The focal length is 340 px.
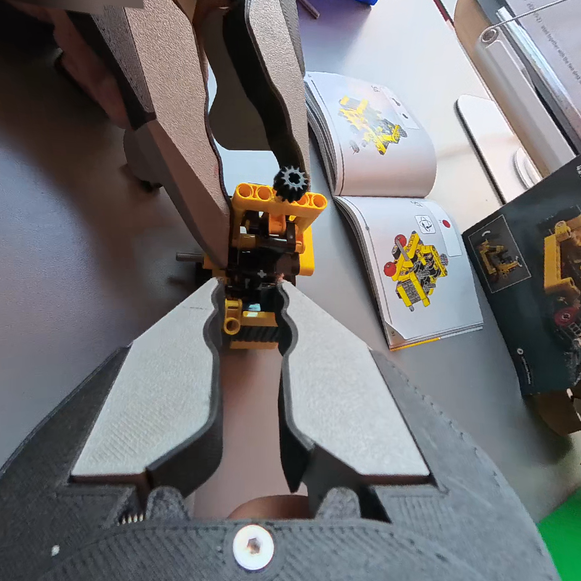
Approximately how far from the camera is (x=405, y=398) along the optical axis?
0.083 m

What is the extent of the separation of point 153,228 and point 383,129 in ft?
0.668

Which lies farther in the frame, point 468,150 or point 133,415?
point 468,150

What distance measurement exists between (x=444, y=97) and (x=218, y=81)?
1.079 ft

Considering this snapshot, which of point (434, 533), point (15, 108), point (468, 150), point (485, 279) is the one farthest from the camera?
point (468, 150)

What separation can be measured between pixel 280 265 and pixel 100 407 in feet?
0.330

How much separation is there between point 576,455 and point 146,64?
366mm

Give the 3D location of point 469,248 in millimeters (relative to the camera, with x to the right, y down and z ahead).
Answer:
(149, -33, 314)

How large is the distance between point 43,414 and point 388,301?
0.205 m

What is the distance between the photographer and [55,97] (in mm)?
188

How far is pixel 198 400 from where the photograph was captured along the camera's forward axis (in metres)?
0.075

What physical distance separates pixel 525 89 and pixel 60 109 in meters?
0.336

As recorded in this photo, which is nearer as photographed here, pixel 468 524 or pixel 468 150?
pixel 468 524

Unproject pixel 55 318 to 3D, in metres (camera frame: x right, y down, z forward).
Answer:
(-0.108, 0.014, 0.143)

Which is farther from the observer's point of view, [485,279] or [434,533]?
[485,279]

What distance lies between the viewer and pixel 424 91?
39.9 centimetres

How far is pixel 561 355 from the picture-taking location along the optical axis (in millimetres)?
251

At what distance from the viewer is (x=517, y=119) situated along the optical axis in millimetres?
314

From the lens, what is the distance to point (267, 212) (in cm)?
14.3

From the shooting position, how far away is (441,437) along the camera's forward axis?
2.87 inches

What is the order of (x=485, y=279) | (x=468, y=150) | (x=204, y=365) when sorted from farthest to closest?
(x=468, y=150) → (x=485, y=279) → (x=204, y=365)

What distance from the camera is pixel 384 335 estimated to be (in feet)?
0.764

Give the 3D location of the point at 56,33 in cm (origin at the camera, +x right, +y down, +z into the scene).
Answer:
(-9.9, -10.7, 14.0)
